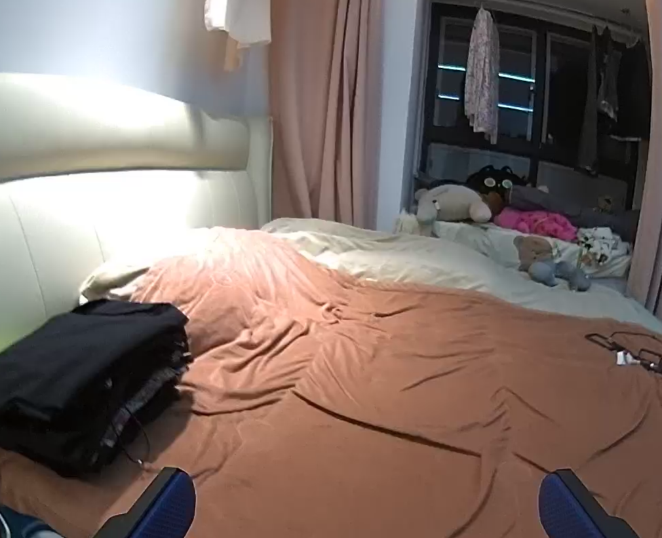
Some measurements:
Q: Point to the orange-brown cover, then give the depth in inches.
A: (x=428, y=421), 23.5 in
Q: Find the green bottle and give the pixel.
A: Not in the image.
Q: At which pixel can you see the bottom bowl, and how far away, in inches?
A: Not in view.
